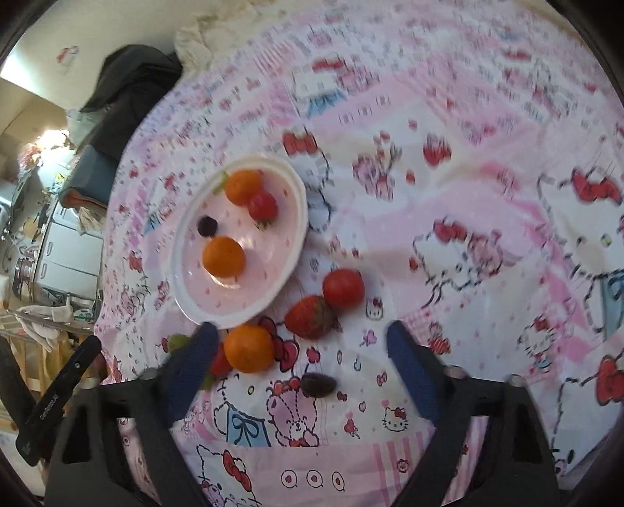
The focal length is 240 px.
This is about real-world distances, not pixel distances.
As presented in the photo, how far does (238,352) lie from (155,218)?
0.283 meters

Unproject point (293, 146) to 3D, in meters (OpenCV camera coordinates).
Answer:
(-0.009, -0.124, 0.244)

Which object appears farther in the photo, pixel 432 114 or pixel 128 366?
pixel 128 366

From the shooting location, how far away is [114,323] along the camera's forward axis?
0.338m

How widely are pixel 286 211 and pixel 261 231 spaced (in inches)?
1.42

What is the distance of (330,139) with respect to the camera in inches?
8.59

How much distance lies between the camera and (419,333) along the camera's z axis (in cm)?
13.9

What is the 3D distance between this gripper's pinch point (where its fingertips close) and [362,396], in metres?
0.072

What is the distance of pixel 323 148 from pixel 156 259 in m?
0.292

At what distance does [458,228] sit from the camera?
14.0 cm

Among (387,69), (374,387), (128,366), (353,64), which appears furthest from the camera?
(128,366)

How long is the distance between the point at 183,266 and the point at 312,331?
198 mm

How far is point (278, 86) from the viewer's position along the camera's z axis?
301 millimetres

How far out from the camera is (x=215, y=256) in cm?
22.5

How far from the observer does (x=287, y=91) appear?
28.4 cm

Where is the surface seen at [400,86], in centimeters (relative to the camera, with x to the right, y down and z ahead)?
(10.2, -18.1, 18.8)

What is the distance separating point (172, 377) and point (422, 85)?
0.292 metres

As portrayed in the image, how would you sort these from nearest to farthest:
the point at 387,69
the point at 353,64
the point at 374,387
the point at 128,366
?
the point at 374,387
the point at 387,69
the point at 353,64
the point at 128,366

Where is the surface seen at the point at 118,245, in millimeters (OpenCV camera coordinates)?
(-363, -27, 373)

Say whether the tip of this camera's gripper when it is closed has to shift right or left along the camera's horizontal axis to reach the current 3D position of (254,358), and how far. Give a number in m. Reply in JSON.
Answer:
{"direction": "left", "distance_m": 0.039}

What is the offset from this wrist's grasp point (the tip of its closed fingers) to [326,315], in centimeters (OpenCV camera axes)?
(1.7, 0.5, 4.5)

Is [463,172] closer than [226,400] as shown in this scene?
Yes

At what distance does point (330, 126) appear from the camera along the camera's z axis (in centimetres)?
22.1

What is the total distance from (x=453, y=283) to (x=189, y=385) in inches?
6.13

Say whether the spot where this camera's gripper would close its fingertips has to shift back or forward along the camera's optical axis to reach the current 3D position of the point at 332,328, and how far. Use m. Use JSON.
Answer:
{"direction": "forward", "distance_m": 0.053}

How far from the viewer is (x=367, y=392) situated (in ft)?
0.467

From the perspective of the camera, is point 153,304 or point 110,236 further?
point 110,236
